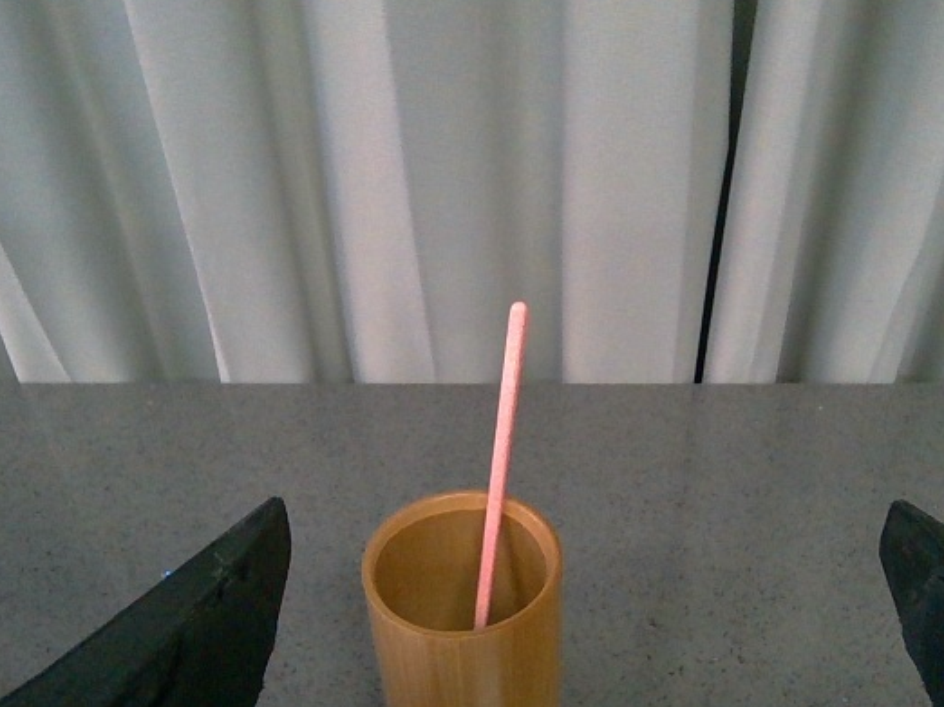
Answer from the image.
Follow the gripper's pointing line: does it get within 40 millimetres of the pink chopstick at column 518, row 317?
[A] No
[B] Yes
[A]
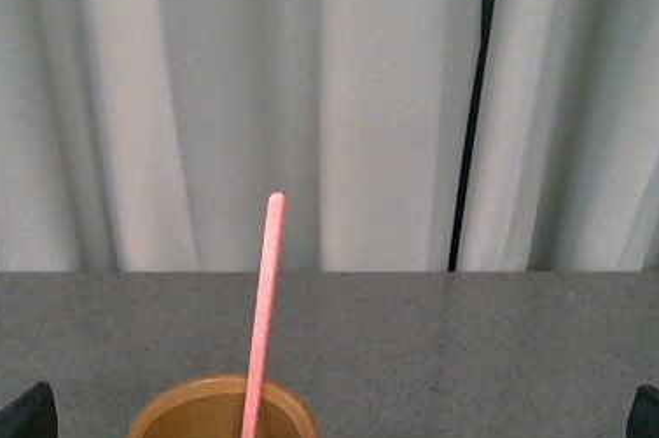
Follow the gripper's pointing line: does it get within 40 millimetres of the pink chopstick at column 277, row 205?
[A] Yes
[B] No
[B]
